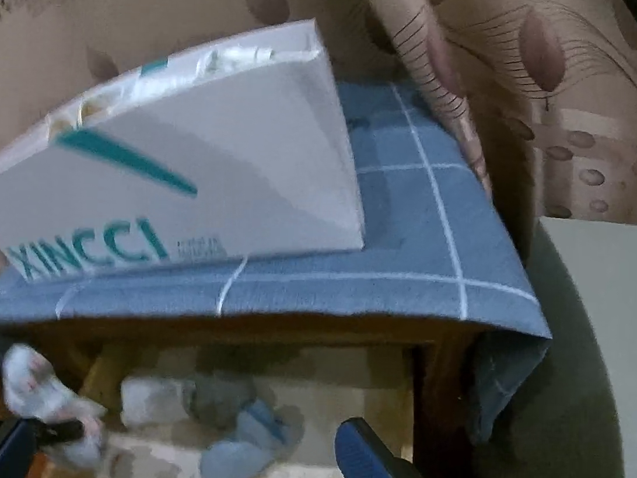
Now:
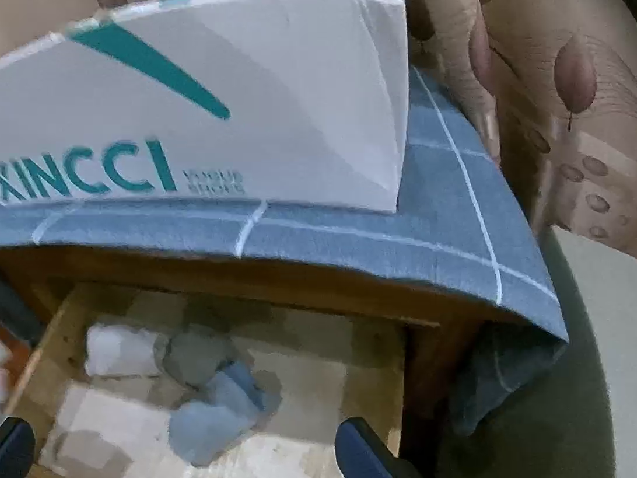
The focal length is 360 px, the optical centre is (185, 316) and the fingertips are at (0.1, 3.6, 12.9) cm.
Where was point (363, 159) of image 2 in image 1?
[321, 207]
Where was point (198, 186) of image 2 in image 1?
[186, 252]
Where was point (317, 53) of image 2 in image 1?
[257, 124]
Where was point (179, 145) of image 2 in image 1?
[163, 220]
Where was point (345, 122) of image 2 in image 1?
[296, 179]
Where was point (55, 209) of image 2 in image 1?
[72, 283]
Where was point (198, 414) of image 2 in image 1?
[225, 451]
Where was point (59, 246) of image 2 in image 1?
[76, 318]
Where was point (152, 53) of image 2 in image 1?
[125, 148]
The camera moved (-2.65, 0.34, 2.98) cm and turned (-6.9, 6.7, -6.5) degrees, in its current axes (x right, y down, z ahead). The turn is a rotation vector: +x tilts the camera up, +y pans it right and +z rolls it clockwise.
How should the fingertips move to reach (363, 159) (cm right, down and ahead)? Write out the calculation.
Match in image 1: (321, 207)
Lens distortion: too large to triangulate
Depth ~ 14.4 cm
Right of the camera ~ 8.5 cm
Down from the camera ~ -7.5 cm
From the fingertips = (right, down, depth) - fingertips = (8.5, -7.5, 14.4) - (0.1, 3.6, 12.9) = (8.4, -11.1, 1.5) cm
Between the fingers? no
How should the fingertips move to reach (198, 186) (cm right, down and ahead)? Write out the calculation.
Match in image 1: (186, 252)
Lens distortion: small
With the camera's turn undone = (186, 252) rotated by (6.9, -6.7, 6.5) degrees = (153, 204)
Parallax in x = 153 - 198 = -45 px
Pixels from centre = 153 - 185 = -32 px
Depth = (focal length * move right - pixels from centre * move ahead) / parallax = (360 * (-2.65) - (-32) * 2.98) / (-45) = (-954 - (-95.36)) / (-45) = -858.64 / (-45) = 19.1 cm
Right of the camera ~ 0.7 cm
Down from the camera ~ -7.2 cm
From the fingertips = (right, down, depth) - fingertips = (0.7, -7.2, 19.1) - (0.1, 3.6, 12.9) = (0.6, -10.8, 6.2) cm
Between the fingers? no
